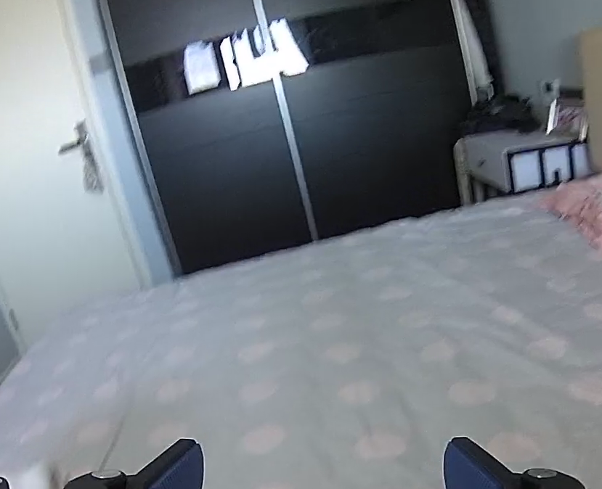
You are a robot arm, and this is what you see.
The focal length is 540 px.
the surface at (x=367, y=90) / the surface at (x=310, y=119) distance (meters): 0.29
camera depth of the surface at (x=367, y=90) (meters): 2.41
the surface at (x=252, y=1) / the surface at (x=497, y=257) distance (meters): 1.67
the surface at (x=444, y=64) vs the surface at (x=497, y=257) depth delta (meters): 1.15
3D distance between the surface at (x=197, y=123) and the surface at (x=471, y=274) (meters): 1.63
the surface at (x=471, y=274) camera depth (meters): 1.18
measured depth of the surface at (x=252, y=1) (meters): 2.27
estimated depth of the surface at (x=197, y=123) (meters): 2.42
